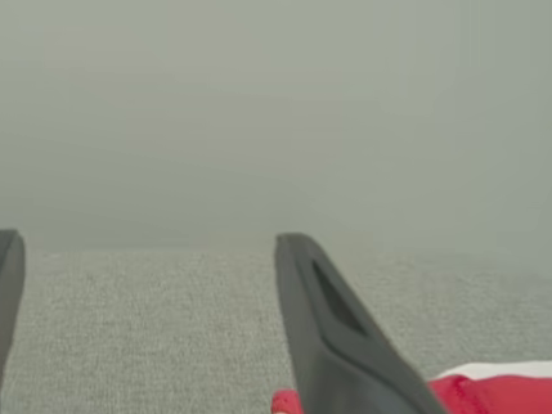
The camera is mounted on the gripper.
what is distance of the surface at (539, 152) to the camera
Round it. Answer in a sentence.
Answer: The range from the camera to the surface at (539, 152) is 73 cm.
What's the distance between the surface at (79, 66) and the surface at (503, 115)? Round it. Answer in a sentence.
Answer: The distance separating the surface at (79, 66) and the surface at (503, 115) is roughly 42 cm.
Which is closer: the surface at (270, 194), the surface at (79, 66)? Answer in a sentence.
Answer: Of the surface at (270, 194) and the surface at (79, 66), nearest the camera position is the surface at (79, 66).
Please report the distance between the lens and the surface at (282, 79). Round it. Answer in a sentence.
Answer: The distance from the camera to the surface at (282, 79) is 63 cm.
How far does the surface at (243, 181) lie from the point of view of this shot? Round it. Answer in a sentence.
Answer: The image puts the surface at (243, 181) at a depth of 67 cm.
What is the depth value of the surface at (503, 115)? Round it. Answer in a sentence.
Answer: In this image, the depth of the surface at (503, 115) is roughly 70 cm.
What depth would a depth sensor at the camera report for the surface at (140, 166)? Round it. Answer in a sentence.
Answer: From the viewpoint of this photo, the surface at (140, 166) is 63 cm away.
